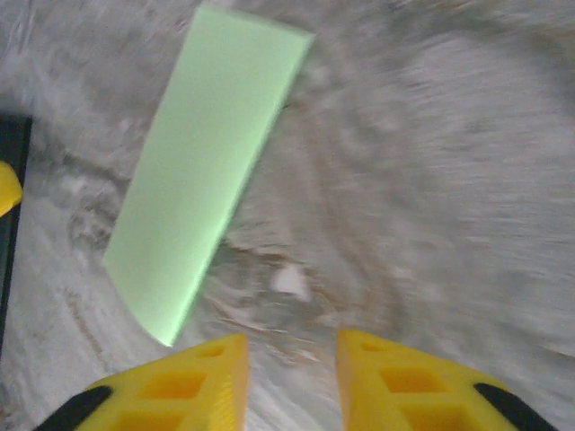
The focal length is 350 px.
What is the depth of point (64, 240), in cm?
30.3
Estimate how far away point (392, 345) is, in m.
0.08
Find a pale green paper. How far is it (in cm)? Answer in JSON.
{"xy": [238, 63], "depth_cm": 20.4}
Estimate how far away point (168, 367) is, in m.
0.07
